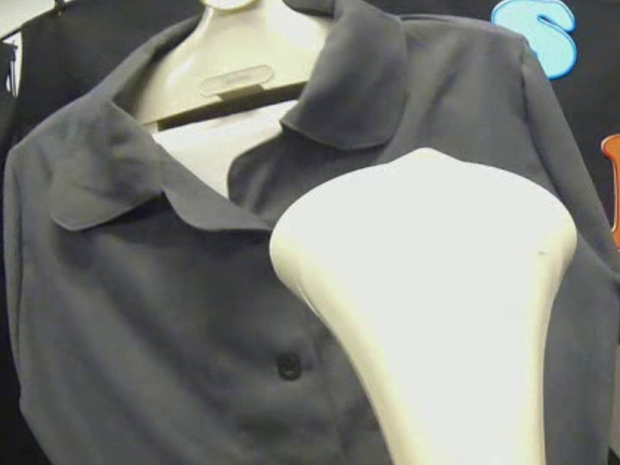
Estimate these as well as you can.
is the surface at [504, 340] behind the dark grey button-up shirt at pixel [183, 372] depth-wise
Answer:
No.
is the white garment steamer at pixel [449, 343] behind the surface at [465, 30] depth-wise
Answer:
No.
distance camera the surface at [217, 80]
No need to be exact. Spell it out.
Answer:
Thirty-three centimetres.
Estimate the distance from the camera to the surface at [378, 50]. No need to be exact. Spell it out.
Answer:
Thirty-two centimetres.
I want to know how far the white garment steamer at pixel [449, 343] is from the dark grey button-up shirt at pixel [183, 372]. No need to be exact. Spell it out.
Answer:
Twenty-six centimetres.
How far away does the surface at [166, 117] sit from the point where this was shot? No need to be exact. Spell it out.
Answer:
Thirty-three centimetres.
